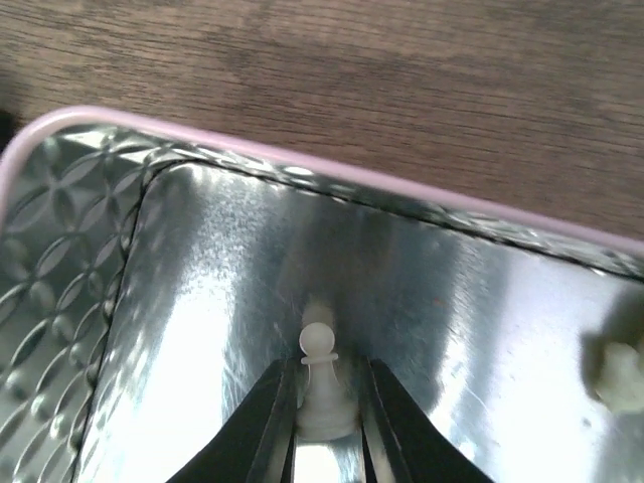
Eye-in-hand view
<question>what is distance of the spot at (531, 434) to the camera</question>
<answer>10.4 centimetres</answer>
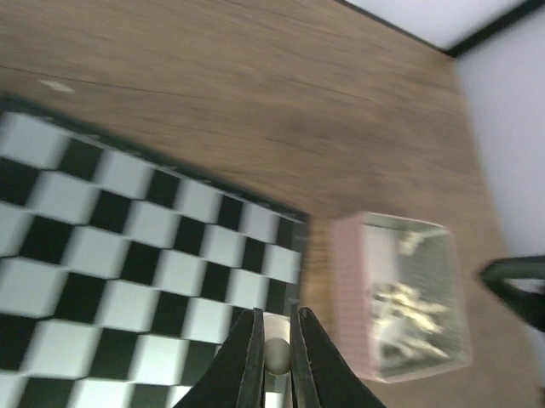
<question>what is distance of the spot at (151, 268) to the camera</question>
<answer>25.4 centimetres</answer>
